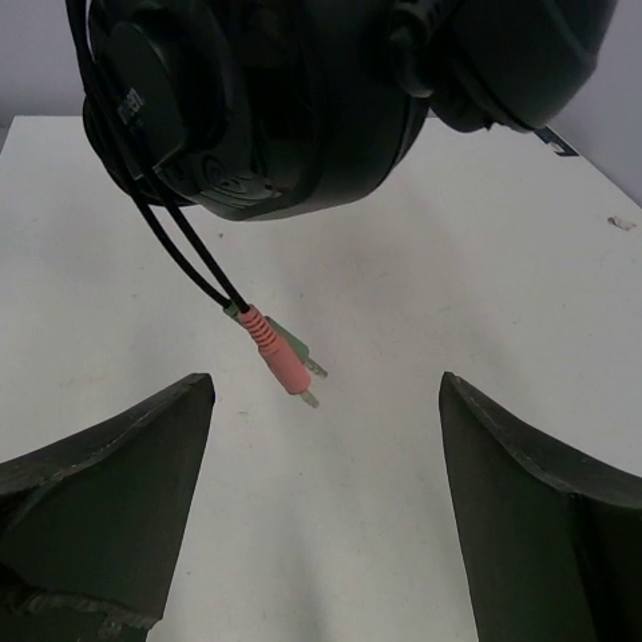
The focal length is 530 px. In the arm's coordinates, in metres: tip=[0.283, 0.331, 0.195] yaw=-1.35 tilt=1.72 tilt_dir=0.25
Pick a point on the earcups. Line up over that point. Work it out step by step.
Earcups: at (278, 107)
Going straight down, the gripper lands at: (279, 612)
Offset right in the image ≈ -0.018 m
Offset up in the image ≈ -0.010 m (measured parallel to the ground, though from here the point appears above the landing spot)
Image right, in the arm's axes = (cos(yaw), sin(yaw)) = (cos(-1.35), sin(-1.35)) = (0.219, -0.976)
Image up, in the arm's axes = (-sin(yaw), cos(yaw)) = (0.976, 0.219)
Move = offset right × image right + offset up × image up = -0.018 × (0.219, -0.976) + (-0.010) × (0.976, 0.219) = (-0.014, 0.015) m
Goal = tip + move = (0.283, 0.331) + (-0.014, 0.015) = (0.269, 0.346) m
Distance to move = √((-0.014)² + 0.015²) = 0.021 m
Already lined up (within 0.02 m)? 0.021 ≥ 0.02, so no
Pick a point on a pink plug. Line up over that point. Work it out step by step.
Pink plug: at (276, 352)
Going straight down, the gripper lands at: (279, 612)
Offset right in the image ≈ -0.015 m
Offset up in the image ≈ 0.007 m
Image right, in the arm's axes = (cos(yaw), sin(yaw)) = (cos(-1.35), sin(-1.35)) = (0.219, -0.976)
Image up, in the arm's axes = (-sin(yaw), cos(yaw)) = (0.976, 0.219)
Move = offset right × image right + offset up × image up = -0.015 × (0.219, -0.976) + 0.007 × (0.976, 0.219) = (0.004, 0.016) m
Goal = tip + move = (0.283, 0.331) + (0.004, 0.016) = (0.287, 0.347) m
Distance to move = √(0.004² + 0.016²) = 0.016 m
Already lined up (within 0.02 m)? 0.016 < 0.02, so yes
